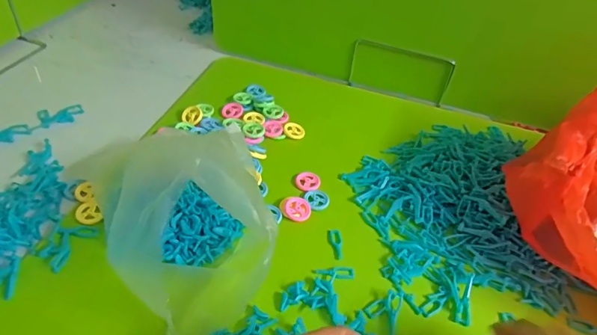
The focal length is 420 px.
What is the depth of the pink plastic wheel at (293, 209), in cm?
46.6
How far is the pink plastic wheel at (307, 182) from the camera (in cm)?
50.2
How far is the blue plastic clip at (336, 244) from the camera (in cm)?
44.3
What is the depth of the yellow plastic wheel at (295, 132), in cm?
57.1
